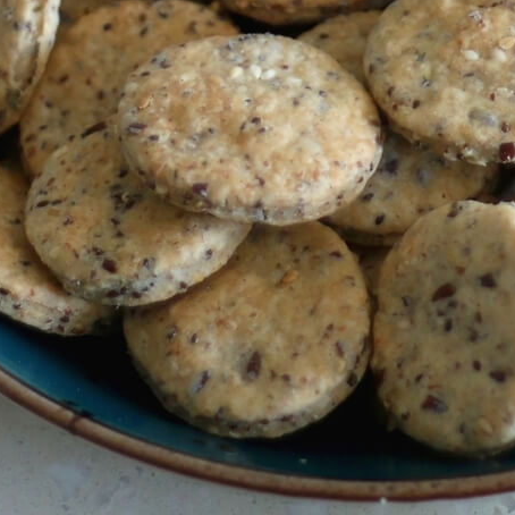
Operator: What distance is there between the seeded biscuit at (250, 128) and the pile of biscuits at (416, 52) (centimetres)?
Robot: Around 4.0 cm
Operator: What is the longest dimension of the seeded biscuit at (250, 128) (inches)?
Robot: Around 2.1 in
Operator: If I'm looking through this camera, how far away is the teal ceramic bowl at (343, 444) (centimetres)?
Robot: Around 36.6 cm
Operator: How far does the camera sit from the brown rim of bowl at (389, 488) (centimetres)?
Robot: Around 34.0 cm
